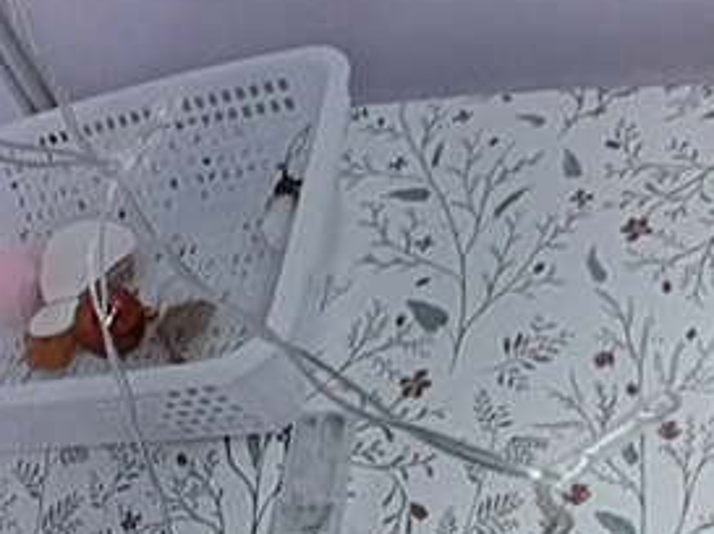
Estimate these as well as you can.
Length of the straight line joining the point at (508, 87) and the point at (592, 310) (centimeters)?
Approx. 29.2 cm
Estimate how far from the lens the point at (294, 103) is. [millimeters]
Approx. 585 mm
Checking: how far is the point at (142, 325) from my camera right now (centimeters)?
Approx. 56.5 cm
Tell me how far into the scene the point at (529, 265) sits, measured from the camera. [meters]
Approx. 0.524 m
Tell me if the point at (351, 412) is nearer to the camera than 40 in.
Yes
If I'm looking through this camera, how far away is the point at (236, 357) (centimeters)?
Approx. 39.9 cm
